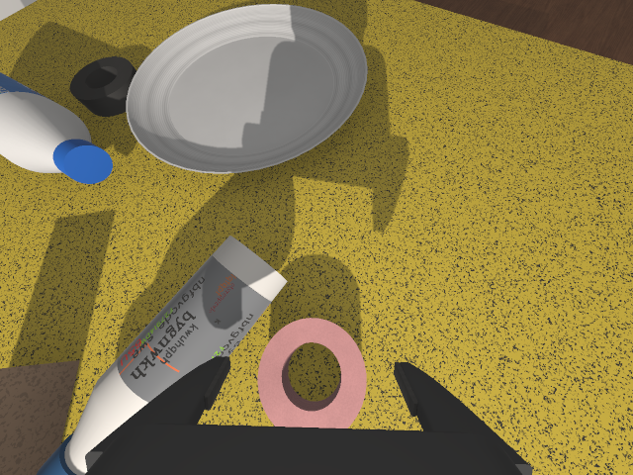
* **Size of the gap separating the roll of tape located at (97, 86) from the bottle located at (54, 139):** 19 mm
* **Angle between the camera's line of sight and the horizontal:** 68 deg
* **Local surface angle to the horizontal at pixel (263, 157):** 22 deg
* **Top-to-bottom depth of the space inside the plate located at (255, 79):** 14 mm
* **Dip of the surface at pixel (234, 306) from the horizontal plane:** 40 deg
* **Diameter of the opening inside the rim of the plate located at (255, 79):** 221 mm
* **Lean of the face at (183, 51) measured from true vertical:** 67 deg
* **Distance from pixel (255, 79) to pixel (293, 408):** 276 mm
